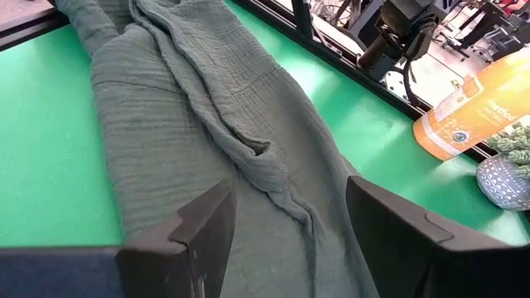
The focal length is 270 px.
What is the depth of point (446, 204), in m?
0.383
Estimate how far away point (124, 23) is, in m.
0.247
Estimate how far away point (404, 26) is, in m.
0.403
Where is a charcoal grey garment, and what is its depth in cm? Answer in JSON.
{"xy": [210, 119], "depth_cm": 22.2}
